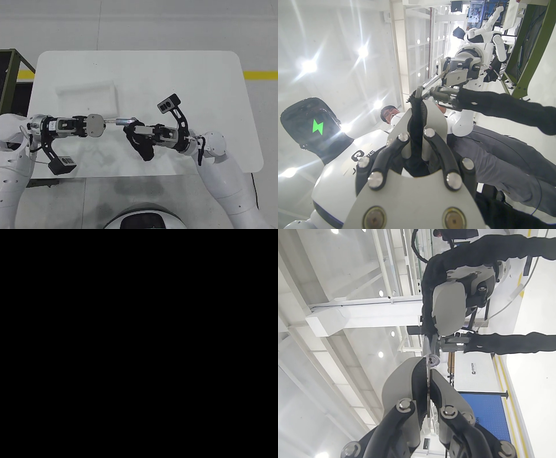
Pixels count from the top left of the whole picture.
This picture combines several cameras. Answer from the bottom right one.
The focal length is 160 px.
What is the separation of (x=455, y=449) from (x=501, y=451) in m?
0.024

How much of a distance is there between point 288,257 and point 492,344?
533.7 centimetres

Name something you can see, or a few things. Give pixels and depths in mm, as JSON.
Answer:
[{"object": "metal barrel", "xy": [430, 347], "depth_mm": 169}, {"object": "thin metal key", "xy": [428, 382], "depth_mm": 109}]

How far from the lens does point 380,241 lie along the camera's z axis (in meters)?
5.127

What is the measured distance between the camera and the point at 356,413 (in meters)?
5.732

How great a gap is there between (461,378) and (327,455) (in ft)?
15.381

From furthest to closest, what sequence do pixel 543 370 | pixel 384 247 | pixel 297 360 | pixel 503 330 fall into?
pixel 384 247, pixel 297 360, pixel 503 330, pixel 543 370

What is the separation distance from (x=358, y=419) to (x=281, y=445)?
2.552 m

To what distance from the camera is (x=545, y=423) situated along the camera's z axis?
0.375 meters

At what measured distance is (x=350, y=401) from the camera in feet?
18.120

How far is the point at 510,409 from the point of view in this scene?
95.69 inches

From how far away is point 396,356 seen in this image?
263.90 inches

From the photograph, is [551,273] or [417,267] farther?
[417,267]

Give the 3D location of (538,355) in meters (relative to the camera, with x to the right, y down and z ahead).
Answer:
(0.384, 0.032, 0.460)

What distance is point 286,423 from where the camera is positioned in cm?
371.6

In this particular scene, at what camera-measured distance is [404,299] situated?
4.571 metres

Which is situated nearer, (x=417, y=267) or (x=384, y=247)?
(x=384, y=247)

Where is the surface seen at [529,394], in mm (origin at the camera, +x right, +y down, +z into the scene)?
(393, 174, 496)
